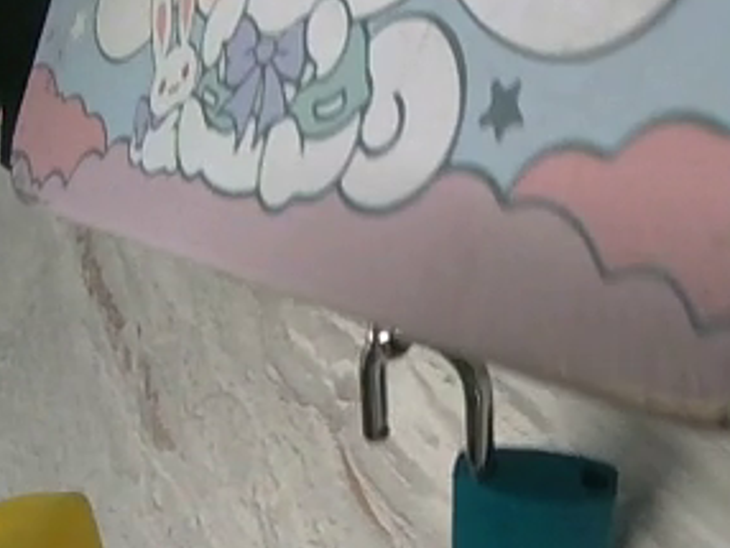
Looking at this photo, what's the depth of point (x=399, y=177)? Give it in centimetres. 9.9 centimetres.
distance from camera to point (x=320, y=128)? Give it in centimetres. Approximately 11.2 centimetres.
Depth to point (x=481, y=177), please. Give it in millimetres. 88 millimetres or so.
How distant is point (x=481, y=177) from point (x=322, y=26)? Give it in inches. approx 1.5 inches
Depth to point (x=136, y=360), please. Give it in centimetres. Roughly 31.1 centimetres.
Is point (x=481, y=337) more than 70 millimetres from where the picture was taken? yes
